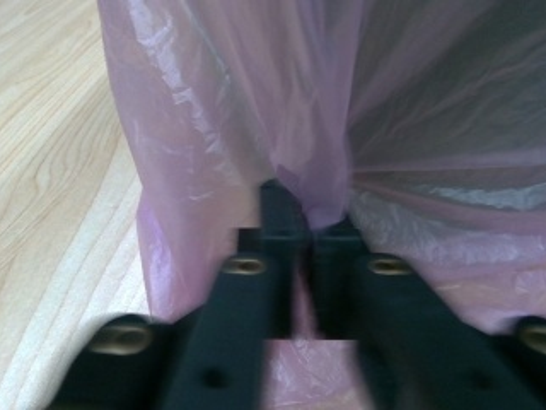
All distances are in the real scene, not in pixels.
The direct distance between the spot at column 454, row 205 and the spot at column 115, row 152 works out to 6.5 inches.
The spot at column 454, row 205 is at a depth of 6.0 inches.
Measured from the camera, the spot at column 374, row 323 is 2.6 inches away.
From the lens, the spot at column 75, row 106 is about 8.5 inches away.
